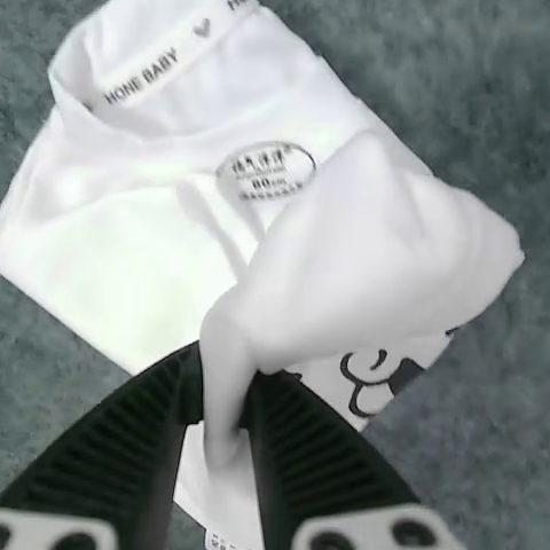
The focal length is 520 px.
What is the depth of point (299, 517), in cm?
8.1
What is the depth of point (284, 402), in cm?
11.0
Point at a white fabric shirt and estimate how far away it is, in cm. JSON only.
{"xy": [197, 117], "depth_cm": 16.0}
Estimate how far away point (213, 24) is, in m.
0.151
